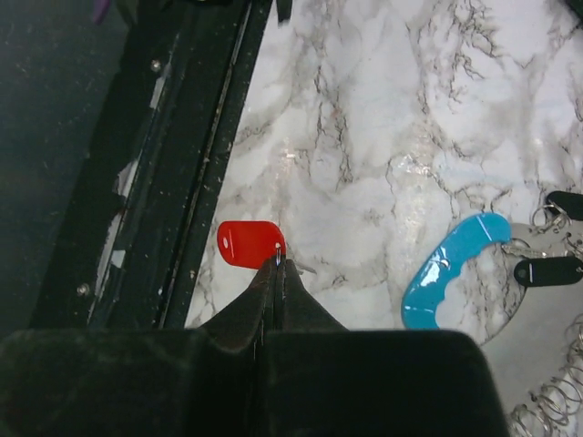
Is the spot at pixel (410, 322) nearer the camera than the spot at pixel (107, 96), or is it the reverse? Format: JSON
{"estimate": "spot at pixel (410, 322)"}
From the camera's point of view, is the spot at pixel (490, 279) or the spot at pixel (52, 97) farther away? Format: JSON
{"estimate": "spot at pixel (52, 97)"}
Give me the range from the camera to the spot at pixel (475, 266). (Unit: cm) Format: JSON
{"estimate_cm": 28.3}
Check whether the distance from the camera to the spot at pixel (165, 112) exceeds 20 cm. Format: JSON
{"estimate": true}
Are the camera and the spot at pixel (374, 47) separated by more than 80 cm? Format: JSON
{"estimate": false}
